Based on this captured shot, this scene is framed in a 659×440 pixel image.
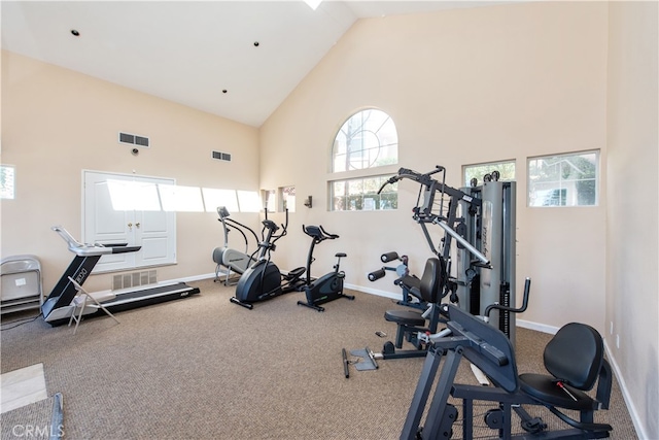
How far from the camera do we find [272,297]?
466 cm

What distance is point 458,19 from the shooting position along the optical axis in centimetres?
389

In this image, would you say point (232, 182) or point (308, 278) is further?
point (232, 182)

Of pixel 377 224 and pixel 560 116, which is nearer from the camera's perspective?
pixel 560 116

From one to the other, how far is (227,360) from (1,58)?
5.46m

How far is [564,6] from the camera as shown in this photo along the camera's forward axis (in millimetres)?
3098

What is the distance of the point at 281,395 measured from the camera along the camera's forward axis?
83.6 inches

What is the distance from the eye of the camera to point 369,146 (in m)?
5.07

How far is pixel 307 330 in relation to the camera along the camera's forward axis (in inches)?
132

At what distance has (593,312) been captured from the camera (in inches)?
119

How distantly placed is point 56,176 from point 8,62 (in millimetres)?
1701

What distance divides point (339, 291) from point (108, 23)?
535cm

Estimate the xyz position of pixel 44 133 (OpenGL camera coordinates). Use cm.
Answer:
(-451, 137, -417)

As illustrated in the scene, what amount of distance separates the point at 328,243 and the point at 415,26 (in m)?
4.15

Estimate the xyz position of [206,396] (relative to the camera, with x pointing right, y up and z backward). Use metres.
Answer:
(-0.99, -1.42, -2.12)

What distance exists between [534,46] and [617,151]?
179cm

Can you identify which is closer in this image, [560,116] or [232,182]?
[560,116]

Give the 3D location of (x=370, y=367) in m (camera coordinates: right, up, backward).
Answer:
(0.39, -1.40, -2.51)

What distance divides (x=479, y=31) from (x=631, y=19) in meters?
2.03

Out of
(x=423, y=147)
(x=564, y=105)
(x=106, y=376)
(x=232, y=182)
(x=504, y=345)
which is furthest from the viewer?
(x=232, y=182)

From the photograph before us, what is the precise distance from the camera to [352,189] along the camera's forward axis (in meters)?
5.32

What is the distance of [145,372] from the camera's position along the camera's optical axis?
8.00 feet

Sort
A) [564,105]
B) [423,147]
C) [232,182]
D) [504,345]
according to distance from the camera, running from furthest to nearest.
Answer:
[232,182] > [423,147] > [564,105] > [504,345]
